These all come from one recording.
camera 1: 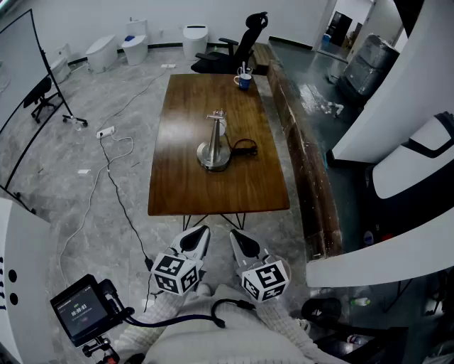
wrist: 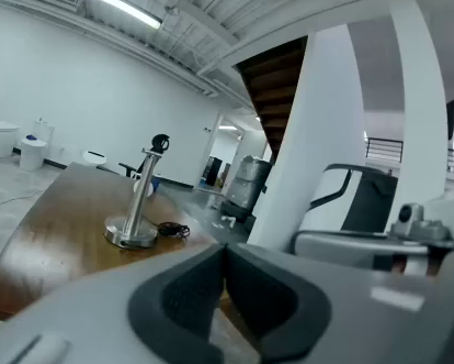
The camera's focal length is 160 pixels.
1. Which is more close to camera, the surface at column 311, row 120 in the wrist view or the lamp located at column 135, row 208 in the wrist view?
lamp located at column 135, row 208 in the wrist view
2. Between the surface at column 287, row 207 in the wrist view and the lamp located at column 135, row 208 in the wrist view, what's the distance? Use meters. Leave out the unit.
1.23
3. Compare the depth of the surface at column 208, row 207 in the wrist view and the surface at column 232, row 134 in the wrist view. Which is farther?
surface at column 232, row 134 in the wrist view
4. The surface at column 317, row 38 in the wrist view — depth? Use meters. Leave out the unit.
1.17
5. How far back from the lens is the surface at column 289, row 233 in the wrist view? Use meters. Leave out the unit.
1.49
